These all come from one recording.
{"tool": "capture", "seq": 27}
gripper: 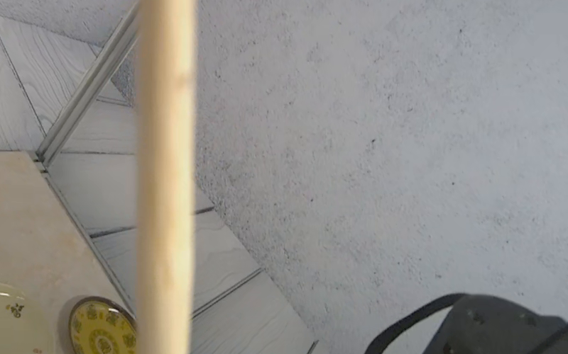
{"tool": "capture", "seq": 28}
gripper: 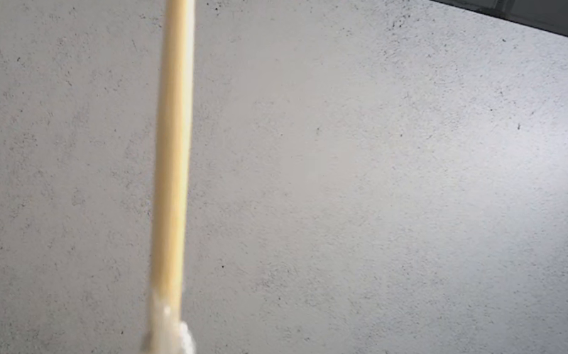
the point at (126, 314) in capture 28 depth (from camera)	71.4 centimeters
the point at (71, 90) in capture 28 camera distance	72.2 centimeters
